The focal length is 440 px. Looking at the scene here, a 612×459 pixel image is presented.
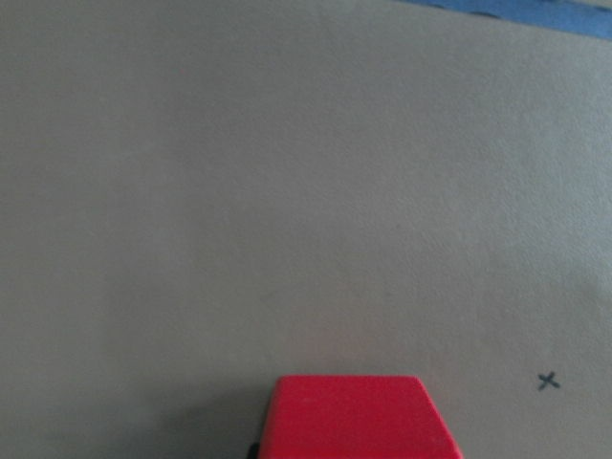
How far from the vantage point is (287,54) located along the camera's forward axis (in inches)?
5.83

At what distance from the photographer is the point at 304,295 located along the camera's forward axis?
15.6 centimetres

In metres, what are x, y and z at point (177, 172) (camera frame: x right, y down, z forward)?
(-0.044, -0.019, 0.150)

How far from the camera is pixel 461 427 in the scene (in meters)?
0.162

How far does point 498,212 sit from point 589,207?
33 mm

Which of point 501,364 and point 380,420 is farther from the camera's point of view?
point 501,364

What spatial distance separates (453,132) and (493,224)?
0.115ft

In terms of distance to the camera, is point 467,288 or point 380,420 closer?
point 380,420

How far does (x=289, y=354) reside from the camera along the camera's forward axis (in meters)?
0.157

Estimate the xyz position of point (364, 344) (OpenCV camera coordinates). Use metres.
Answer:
(0.021, 0.042, 0.158)

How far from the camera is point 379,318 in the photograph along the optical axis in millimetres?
157

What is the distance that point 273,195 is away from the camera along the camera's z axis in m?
0.152

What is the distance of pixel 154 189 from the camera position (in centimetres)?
15.1

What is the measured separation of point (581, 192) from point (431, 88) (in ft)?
0.212

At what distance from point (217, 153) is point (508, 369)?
0.129 meters

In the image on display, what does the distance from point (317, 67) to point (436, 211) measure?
2.52 inches

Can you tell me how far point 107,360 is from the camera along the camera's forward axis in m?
0.155

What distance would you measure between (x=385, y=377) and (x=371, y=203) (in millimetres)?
60

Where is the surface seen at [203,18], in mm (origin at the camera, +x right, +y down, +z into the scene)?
(-34, -69, 146)

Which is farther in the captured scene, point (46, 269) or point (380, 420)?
point (46, 269)

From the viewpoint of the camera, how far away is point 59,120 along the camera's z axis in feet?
0.484
